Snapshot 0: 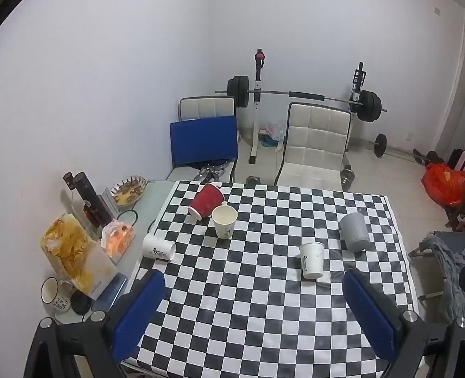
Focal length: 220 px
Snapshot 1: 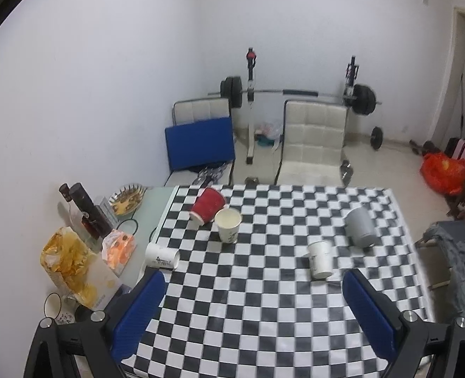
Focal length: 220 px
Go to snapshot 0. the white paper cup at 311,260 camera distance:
55.1 centimeters
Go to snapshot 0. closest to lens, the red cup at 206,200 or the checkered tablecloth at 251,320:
the checkered tablecloth
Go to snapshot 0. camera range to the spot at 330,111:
122.3 centimeters
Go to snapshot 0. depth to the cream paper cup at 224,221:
64.5 centimeters
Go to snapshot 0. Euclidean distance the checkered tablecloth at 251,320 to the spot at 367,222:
54.7 centimeters
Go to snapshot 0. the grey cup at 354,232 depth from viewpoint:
58.8 centimeters
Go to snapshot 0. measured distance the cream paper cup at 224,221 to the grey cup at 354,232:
40.8 centimeters
